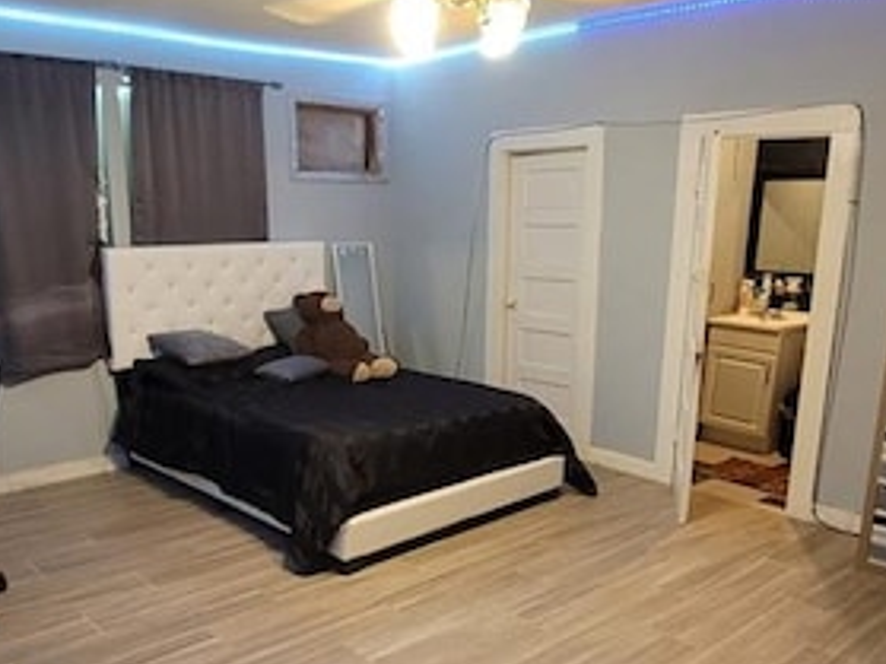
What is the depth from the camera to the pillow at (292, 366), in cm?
446.5
